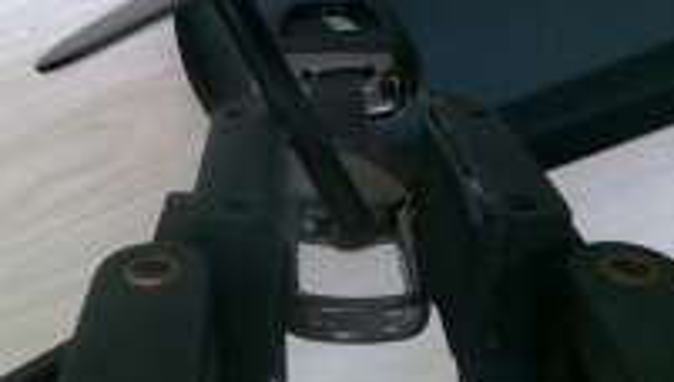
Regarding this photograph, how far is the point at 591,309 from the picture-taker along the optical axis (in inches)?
2.73

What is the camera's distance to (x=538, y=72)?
27.8 centimetres

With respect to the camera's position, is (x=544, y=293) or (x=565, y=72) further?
(x=565, y=72)

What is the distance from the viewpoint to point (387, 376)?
1.101ft

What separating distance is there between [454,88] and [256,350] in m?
0.214

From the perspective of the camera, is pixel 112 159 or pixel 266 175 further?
pixel 112 159

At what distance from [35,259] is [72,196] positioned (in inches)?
1.38

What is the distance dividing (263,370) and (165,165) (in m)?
0.217

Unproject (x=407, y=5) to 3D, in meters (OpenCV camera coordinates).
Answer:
(0.026, -0.069, 0.265)

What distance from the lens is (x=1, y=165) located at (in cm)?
28.5

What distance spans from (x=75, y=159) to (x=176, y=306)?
0.238 m

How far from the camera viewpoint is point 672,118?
0.919ft

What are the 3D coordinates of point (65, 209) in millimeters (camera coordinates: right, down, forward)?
(-112, 8, 294)

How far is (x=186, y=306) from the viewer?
67 mm

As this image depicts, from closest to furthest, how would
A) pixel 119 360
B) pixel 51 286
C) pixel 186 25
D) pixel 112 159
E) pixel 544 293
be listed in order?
pixel 119 360 < pixel 544 293 < pixel 186 25 < pixel 112 159 < pixel 51 286

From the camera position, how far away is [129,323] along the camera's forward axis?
64 millimetres

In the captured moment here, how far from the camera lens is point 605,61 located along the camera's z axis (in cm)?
27.8

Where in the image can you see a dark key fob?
(343, 82)
